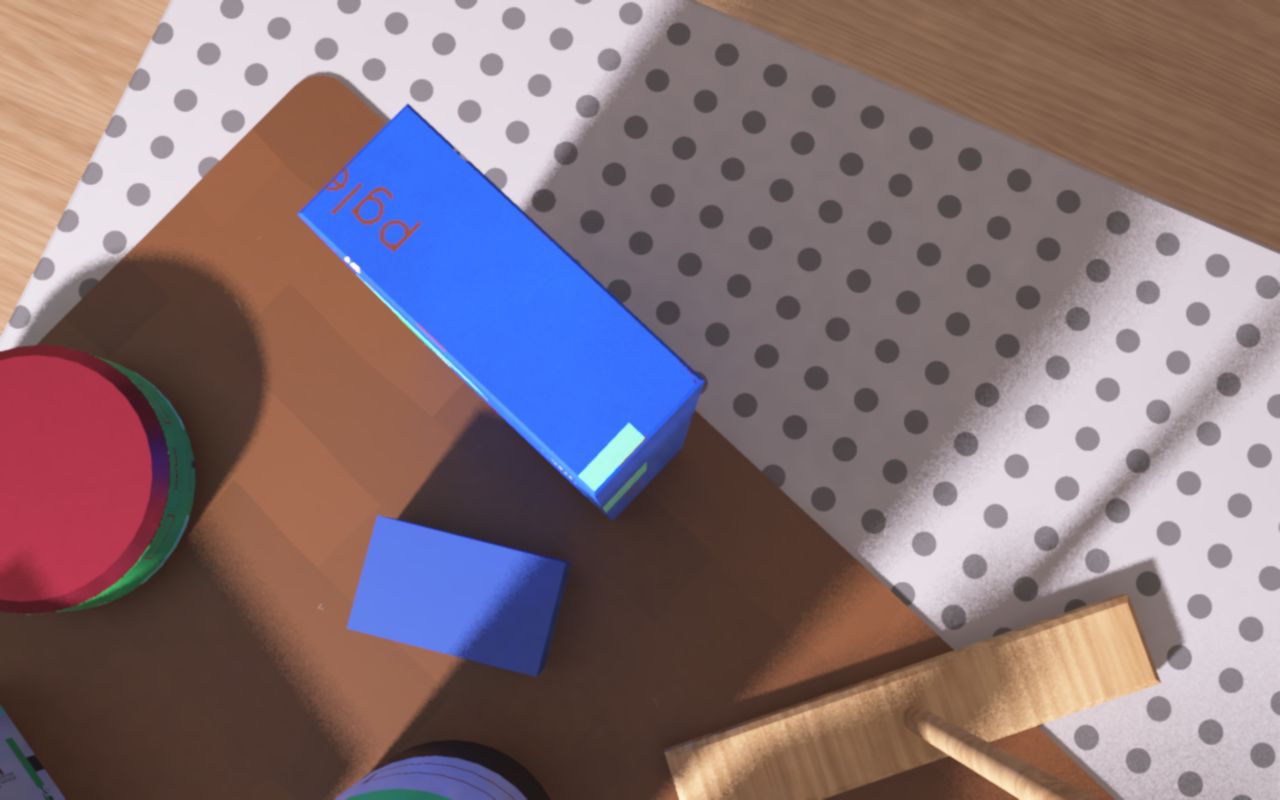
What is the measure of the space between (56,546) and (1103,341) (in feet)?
1.145

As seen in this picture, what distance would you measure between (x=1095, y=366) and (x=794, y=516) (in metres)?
0.115

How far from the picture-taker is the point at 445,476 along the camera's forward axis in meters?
0.474

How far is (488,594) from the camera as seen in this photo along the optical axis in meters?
0.435

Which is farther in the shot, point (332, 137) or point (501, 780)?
point (332, 137)

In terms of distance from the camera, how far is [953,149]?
48.8 cm

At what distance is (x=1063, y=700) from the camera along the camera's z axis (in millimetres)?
453

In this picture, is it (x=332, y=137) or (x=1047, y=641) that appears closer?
(x=1047, y=641)

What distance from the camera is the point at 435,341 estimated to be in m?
0.299

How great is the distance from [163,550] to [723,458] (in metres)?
0.186

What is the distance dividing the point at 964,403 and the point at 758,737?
132 millimetres

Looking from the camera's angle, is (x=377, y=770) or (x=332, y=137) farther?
(x=332, y=137)

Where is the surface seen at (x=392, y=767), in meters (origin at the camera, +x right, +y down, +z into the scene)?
(-0.072, 0.107, 0.410)

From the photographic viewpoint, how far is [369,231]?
0.988ft

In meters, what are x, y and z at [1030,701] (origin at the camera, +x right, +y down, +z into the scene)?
(0.126, 0.097, 0.453)

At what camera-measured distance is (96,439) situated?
1.444ft

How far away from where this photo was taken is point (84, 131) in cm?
136.9
